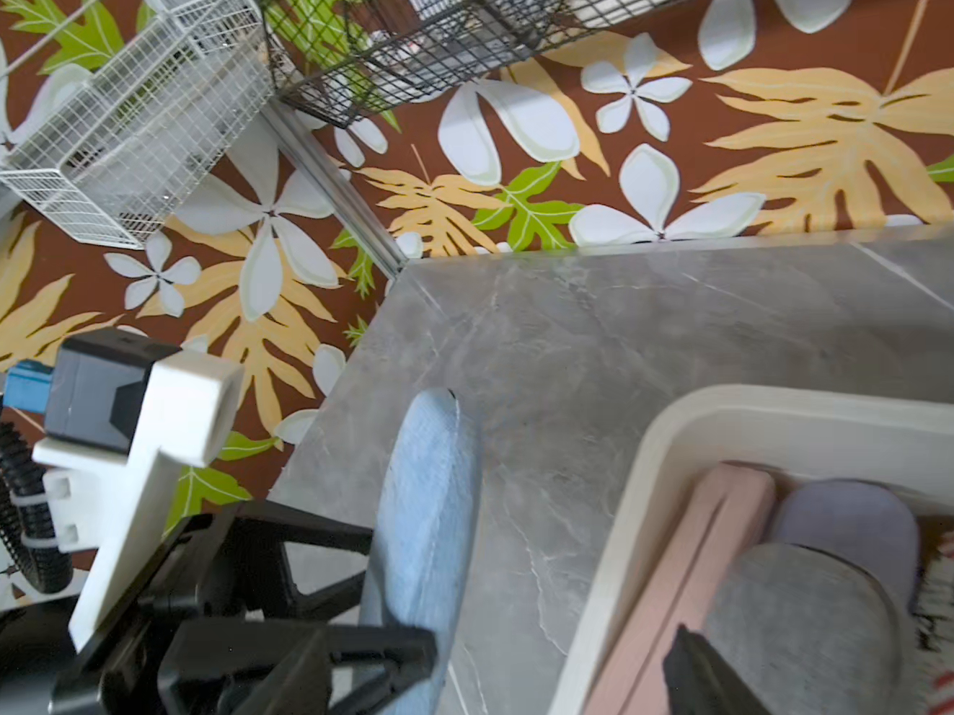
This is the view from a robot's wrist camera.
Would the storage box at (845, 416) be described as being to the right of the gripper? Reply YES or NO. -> YES
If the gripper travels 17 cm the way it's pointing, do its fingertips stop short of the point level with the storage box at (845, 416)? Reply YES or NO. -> NO
